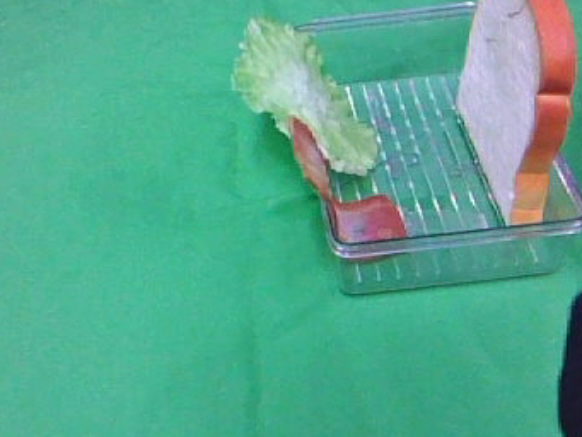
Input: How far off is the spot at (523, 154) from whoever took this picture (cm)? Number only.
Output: 45.3
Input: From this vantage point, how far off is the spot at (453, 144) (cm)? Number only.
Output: 54.2
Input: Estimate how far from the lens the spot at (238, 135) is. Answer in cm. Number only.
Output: 55.3
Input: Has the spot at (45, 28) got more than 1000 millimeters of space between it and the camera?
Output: No.
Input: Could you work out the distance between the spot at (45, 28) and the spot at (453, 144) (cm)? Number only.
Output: 32.4
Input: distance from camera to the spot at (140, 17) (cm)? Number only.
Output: 63.8
